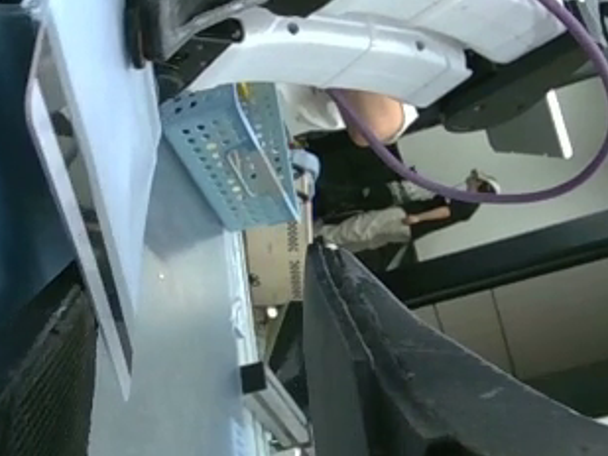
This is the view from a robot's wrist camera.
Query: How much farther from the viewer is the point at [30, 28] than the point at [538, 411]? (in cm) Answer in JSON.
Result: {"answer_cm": 2.3}
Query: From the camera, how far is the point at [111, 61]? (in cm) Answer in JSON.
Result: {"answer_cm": 14.6}
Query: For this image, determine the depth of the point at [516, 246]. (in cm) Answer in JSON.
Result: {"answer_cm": 443.8}
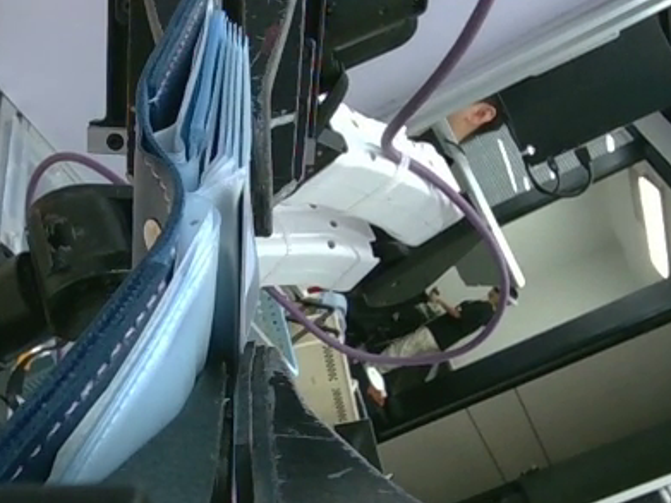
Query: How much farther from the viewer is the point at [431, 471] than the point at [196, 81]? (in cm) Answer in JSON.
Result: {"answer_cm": 422.3}
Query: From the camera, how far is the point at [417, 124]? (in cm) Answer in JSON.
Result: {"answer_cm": 83.5}
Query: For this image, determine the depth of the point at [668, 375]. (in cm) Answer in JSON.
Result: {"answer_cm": 436.4}
